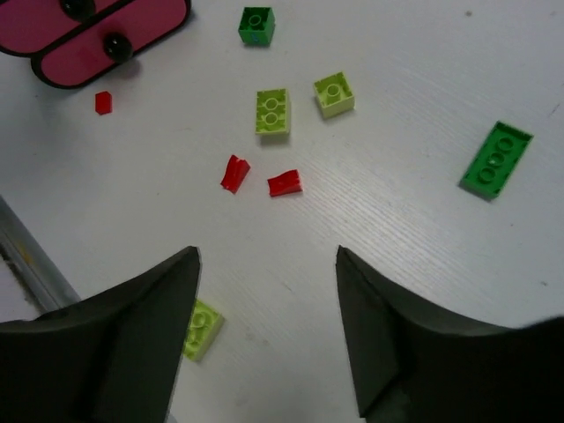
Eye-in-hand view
How far is the pink drawers at 75,63 from where the picture was taken? Round it.
=> Around 39 cm
How far into the scene is the surface at 389,41, counting from the camera? Round it.
=> Around 35 cm
Please tell me whether the surface at 545,304 or the surface at 115,202 is farther from the camera.
=> The surface at 115,202
